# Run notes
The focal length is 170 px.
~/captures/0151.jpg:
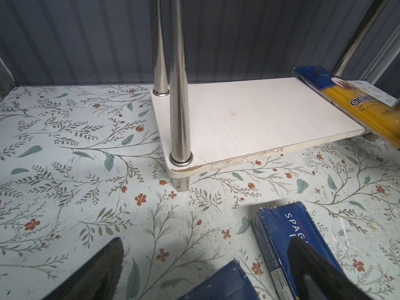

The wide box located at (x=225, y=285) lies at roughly 5.0 inches from the camera.
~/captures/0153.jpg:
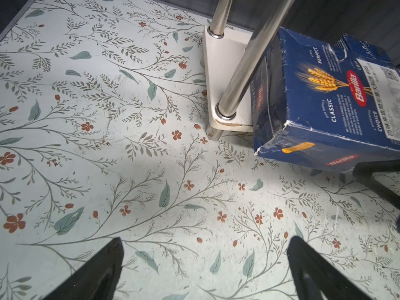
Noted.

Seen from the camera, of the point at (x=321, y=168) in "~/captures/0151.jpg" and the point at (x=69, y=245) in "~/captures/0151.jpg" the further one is the point at (x=321, y=168) in "~/captures/0151.jpg".
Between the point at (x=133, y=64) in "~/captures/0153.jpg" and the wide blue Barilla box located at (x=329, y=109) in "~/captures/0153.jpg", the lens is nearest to the wide blue Barilla box located at (x=329, y=109) in "~/captures/0153.jpg".
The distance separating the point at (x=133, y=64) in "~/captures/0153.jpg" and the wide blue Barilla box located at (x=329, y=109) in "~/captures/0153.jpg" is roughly 12.3 inches.
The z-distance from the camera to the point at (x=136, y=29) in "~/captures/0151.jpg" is 16.7 inches.
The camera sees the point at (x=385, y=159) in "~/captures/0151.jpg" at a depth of 13.5 inches.
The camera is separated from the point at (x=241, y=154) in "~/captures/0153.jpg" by 11.3 inches.
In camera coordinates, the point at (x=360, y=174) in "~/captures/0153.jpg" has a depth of 6.6 inches.
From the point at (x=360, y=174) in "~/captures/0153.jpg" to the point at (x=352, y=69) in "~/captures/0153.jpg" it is 4.9 inches.
